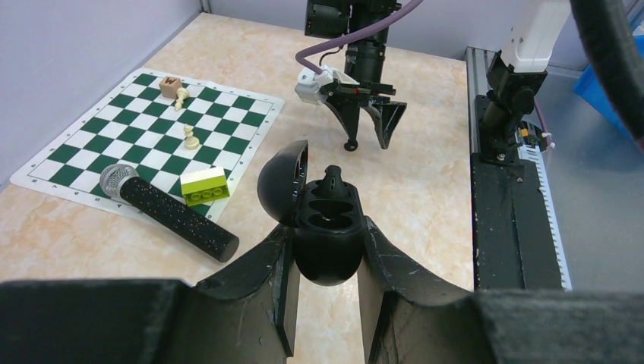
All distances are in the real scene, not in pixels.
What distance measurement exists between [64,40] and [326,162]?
0.500 meters

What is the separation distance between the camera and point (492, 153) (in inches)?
23.35

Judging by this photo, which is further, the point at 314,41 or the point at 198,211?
the point at 314,41

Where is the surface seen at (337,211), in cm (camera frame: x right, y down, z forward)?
(0.4, 1.1, 12.4)

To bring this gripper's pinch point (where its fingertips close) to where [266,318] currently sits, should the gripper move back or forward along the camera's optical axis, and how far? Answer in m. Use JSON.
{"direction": "back", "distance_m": 0.085}

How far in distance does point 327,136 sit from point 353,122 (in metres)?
0.070

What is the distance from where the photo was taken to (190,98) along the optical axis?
2.130 feet

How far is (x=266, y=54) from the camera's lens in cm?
76.8

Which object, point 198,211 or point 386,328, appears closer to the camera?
point 386,328

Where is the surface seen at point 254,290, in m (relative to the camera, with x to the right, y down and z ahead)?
(-0.015, 0.022, 0.066)

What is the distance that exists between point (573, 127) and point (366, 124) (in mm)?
432

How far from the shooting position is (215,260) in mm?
444

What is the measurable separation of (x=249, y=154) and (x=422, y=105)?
373 millimetres

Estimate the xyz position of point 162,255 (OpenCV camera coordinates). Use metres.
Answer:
(-0.224, 0.101, 0.444)

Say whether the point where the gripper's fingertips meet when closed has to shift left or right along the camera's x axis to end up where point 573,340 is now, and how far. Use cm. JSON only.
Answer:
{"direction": "right", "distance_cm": 2.4}

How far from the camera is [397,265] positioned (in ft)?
0.287

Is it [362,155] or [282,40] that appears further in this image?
[282,40]

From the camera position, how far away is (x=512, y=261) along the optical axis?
0.468m

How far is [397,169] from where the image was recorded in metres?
0.569

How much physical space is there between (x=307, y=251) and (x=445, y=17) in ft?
2.895

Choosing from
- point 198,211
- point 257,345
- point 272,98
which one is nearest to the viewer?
point 257,345

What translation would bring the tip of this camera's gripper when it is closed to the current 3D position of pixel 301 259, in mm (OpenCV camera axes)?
(-9, 6, -42)

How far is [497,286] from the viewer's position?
44.3cm

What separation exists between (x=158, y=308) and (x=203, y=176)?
488mm

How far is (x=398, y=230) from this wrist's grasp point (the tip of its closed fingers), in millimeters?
363

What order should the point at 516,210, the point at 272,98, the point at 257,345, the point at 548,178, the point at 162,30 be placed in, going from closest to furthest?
the point at 257,345 → the point at 516,210 → the point at 548,178 → the point at 272,98 → the point at 162,30

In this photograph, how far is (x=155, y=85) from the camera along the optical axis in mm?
668
